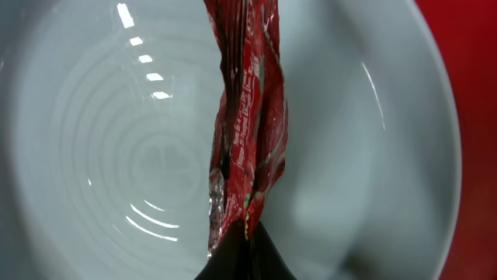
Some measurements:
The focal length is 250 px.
Required end-effector translation to the red strawberry-print wrapper? Give it in inches. Just the number. Positive means right and up and forward.
(0.1, 1.7, -0.2)
Required end-effector translation to the white plate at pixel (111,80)? Give it in inches. Just the number. Use signs: + is right and up and forward.
(-2.0, 2.0, 1.0)
